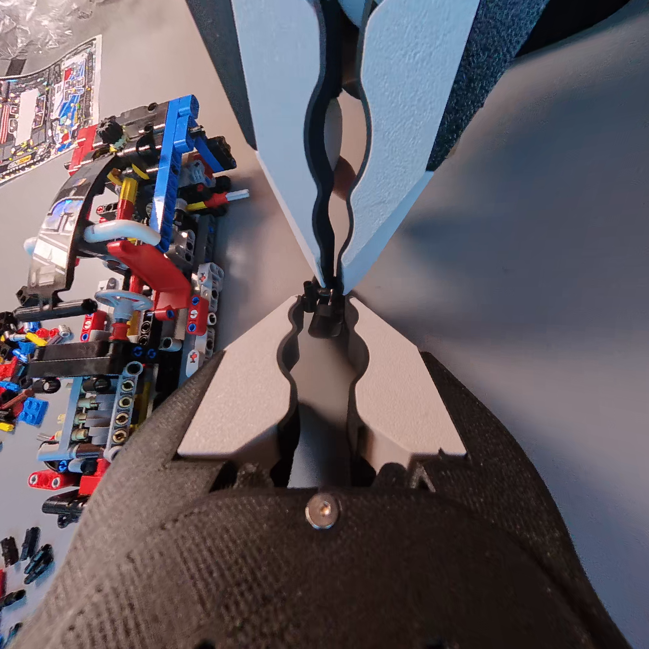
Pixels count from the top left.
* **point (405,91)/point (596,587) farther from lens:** point (596,587)
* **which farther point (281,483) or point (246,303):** point (246,303)
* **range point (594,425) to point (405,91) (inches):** 5.8
